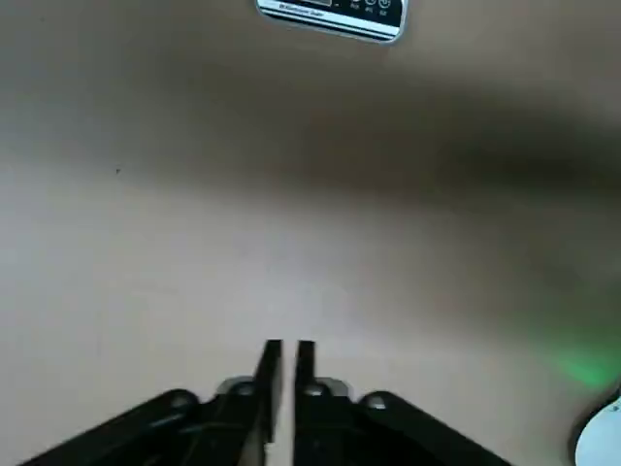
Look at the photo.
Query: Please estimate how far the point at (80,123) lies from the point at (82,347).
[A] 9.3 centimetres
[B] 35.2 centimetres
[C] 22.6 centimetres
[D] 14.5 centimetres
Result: C
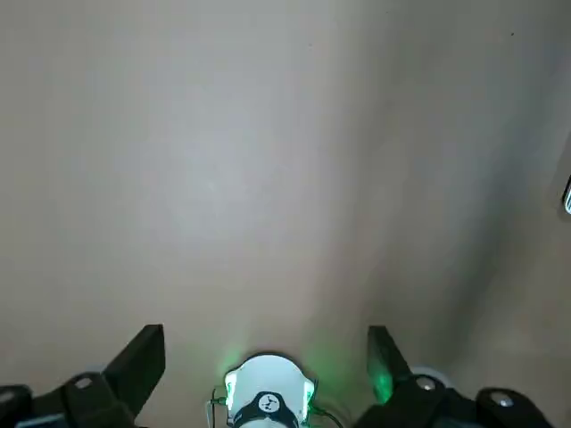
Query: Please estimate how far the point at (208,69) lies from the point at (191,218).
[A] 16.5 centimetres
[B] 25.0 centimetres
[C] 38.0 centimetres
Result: B
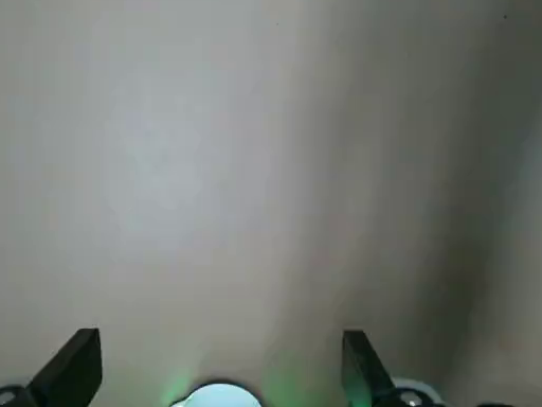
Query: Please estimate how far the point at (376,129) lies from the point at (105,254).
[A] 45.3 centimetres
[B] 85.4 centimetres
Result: A
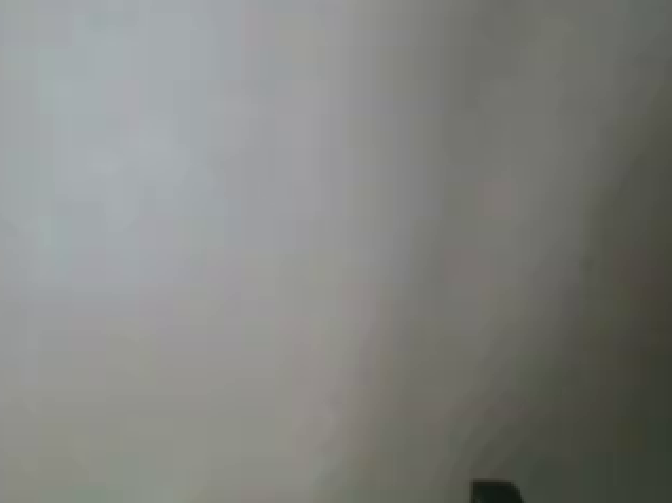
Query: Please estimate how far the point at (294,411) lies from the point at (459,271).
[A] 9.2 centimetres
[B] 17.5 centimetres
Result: B
